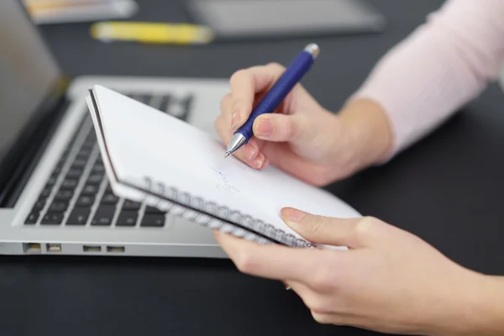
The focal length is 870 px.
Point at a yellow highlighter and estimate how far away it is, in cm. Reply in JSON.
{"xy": [152, 33], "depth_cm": 109.1}
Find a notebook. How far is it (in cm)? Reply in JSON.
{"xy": [197, 174], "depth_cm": 60.1}
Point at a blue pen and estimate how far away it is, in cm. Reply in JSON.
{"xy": [275, 95], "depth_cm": 71.3}
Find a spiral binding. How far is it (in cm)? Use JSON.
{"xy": [216, 216], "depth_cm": 56.8}
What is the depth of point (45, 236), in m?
0.681
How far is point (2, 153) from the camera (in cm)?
76.0
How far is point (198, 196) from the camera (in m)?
0.564
